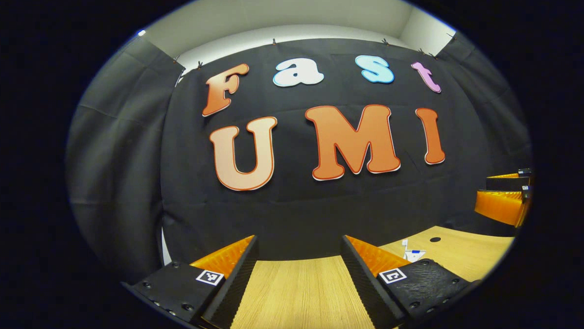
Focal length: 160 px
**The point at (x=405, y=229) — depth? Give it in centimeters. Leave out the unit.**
40.3

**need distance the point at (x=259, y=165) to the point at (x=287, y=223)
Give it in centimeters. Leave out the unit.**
22.6

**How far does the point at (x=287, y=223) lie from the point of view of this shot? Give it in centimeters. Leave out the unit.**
46.2

